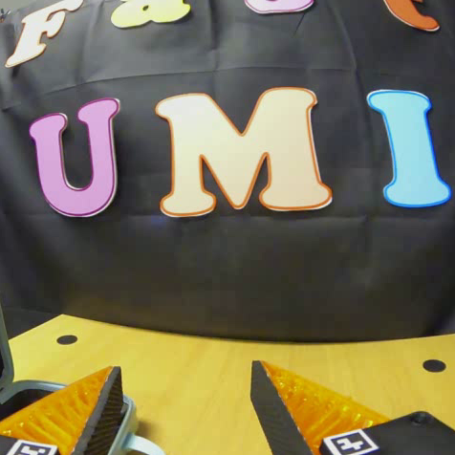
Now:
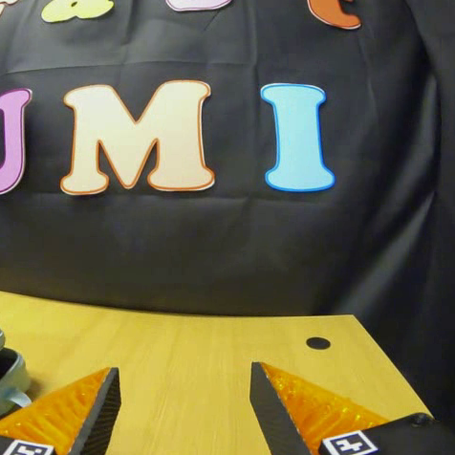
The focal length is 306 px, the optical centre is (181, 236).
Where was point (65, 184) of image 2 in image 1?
[166, 204]
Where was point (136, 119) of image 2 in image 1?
[240, 130]
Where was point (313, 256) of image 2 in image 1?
[428, 276]
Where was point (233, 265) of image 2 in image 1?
[352, 289]
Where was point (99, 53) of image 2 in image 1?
[186, 59]
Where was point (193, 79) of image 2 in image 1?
[296, 86]
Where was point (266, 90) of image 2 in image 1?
[372, 97]
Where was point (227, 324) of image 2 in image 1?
[342, 353]
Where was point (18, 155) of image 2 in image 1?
[108, 173]
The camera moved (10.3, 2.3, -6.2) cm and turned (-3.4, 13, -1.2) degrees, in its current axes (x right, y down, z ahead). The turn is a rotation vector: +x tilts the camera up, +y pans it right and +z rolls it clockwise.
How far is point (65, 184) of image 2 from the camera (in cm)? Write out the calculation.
Match in image 1: (166, 204)
Lens distortion: too large to triangulate
Depth ≈ 69.8 cm
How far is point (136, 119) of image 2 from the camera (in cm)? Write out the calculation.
Match in image 1: (240, 130)
Lens distortion: too large to triangulate
Depth ≈ 67.4 cm
